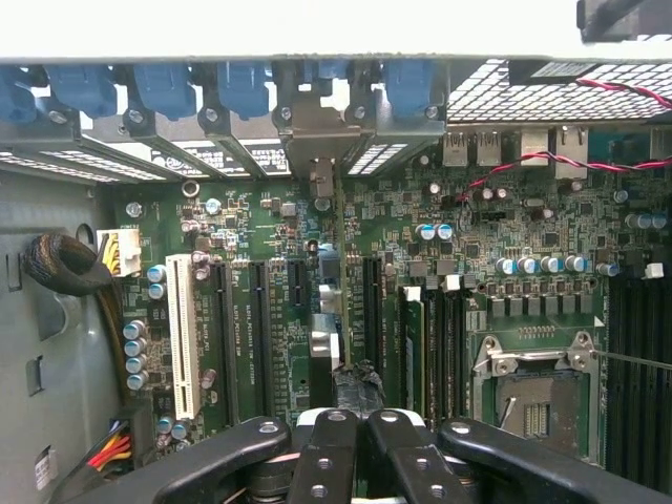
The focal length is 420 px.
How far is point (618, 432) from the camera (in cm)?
24.4
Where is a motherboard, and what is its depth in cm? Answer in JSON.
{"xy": [452, 289], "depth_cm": 21.4}
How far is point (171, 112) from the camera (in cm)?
10.6
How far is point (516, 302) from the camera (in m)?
0.230
